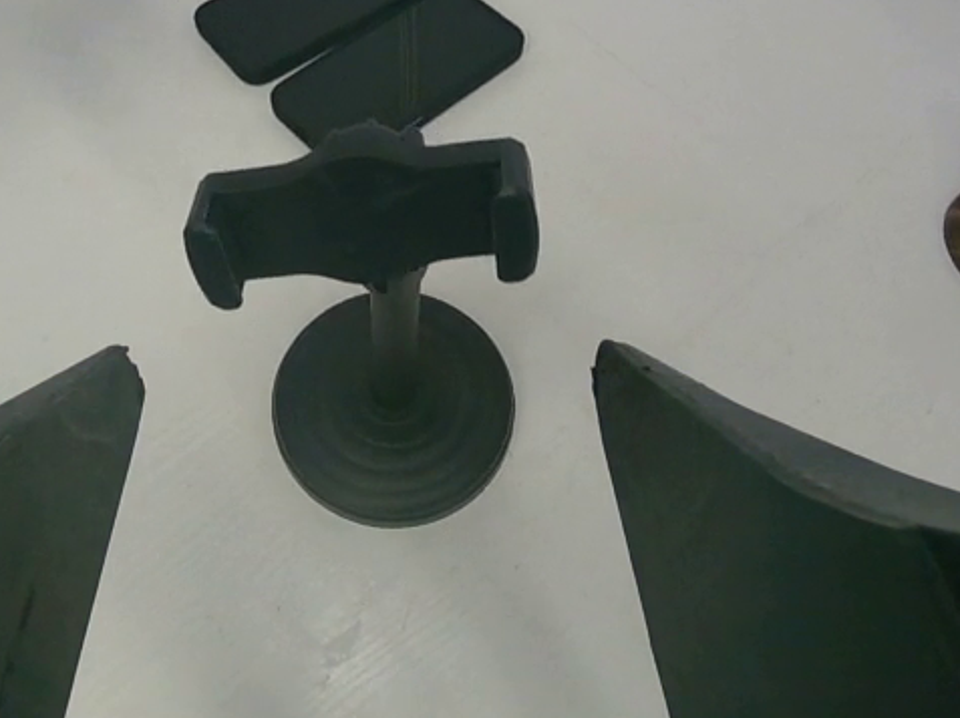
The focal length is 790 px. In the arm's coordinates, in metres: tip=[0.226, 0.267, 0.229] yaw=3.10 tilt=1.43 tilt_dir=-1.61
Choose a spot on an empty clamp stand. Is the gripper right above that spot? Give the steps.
Empty clamp stand: pixel (393, 413)
Going straight down, the gripper lands at: (379, 577)
Error right in the image ≈ 0.006 m
Error up in the image ≈ 0.066 m
Image right, in the arm's axes = (cos(yaw), sin(yaw)) = (cos(3.10), sin(3.10)) = (-0.999, 0.042)
Image up, in the arm's axes = (-sin(yaw), cos(yaw)) = (-0.042, -0.999)
Move = error right × image right + error up × image up = 0.006 × (-0.999, 0.042) + 0.066 × (-0.042, -0.999) = (-0.009, -0.066) m
Goal = tip + move = (0.226, 0.267) + (-0.009, -0.066) = (0.217, 0.201) m
Distance to move = √((-0.009)² + (-0.066)²) = 0.067 m
Lined up (within 0.02 m)? 0.067 ≥ 0.02, so no
